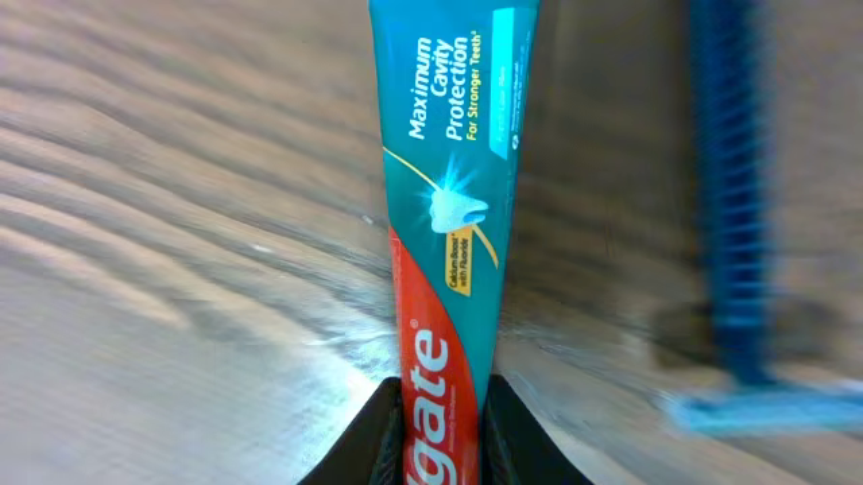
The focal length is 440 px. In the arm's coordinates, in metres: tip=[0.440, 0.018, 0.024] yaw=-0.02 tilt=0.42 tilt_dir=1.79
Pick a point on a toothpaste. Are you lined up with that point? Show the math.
Toothpaste: pixel (451, 42)
Spot straight below the gripper: (431, 398)
Gap right in the image ~ 0.006 m
Gap up in the image ~ 0.067 m
Image right, in the arm's axes = (cos(yaw), sin(yaw)) = (cos(-0.02), sin(-0.02)) = (1.000, -0.020)
Image up, in the arm's axes = (-sin(yaw), cos(yaw)) = (0.020, 1.000)
Move = gap right * image right + gap up * image up = 0.006 * (1.000, -0.020) + 0.067 * (0.020, 1.000) = (0.007, 0.067) m
New position = tip + move = (0.440, 0.018) + (0.007, 0.067) = (0.447, 0.085) m
Length of the move = sqrt(0.007**2 + 0.067**2) = 0.067 m
Lined up (within 0.02 m)? 0.067 >= 0.02, so no
